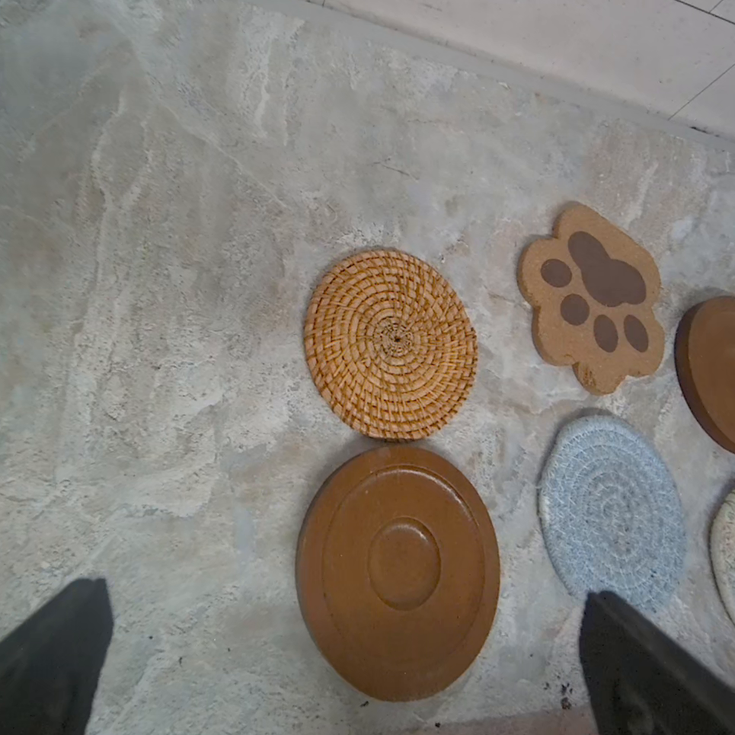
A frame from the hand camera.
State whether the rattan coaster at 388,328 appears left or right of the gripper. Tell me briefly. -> Right, that's it.
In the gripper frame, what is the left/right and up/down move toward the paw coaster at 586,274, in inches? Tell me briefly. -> It's 6.8 in right and 2.1 in down.
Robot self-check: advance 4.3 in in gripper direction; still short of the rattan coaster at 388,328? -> Yep
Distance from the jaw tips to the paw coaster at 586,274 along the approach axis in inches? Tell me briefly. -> Around 10.6 in forward.
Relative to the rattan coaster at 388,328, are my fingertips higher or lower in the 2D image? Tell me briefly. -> In the 2D image, the fingertips appear lower than the rattan coaster at 388,328.
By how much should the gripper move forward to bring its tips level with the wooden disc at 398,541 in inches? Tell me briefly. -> 4.9 in ahead.
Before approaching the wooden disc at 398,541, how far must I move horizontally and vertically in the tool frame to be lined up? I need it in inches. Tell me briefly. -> You'd move 1.1 in right and 5.1 in down.
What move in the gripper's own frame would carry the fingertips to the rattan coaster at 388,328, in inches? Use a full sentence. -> It's 1.1 in right, 2.3 in down and 8.1 in forward in the gripper's frame.
